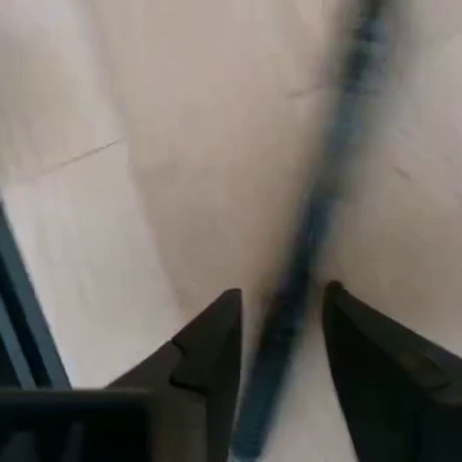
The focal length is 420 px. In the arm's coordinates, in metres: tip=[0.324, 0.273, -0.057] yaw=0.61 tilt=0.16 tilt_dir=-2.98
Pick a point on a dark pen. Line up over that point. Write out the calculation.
Dark pen: pixel (324, 207)
Going straight down, the gripper lands at: (283, 293)
Gap right in the image ≈ 0.009 m
Gap up in the image ≈ 0.024 m
Image right, in the arm's axes = (cos(yaw), sin(yaw)) = (cos(0.61), sin(0.61)) = (0.820, 0.573)
Image up, in the arm's axes = (-sin(yaw), cos(yaw)) = (-0.573, 0.820)
Move = gap right × image right + gap up × image up = 0.009 × (0.820, 0.573) + 0.024 × (-0.573, 0.820) = (-0.006, 0.025) m
New position = tip + move = (0.324, 0.273) + (-0.006, 0.025) = (0.318, 0.298) m
Distance to move = √((-0.006)² + 0.025²) = 0.026 m
Lined up before the move (within 0.02 m)? 0.026 ≥ 0.02, so no
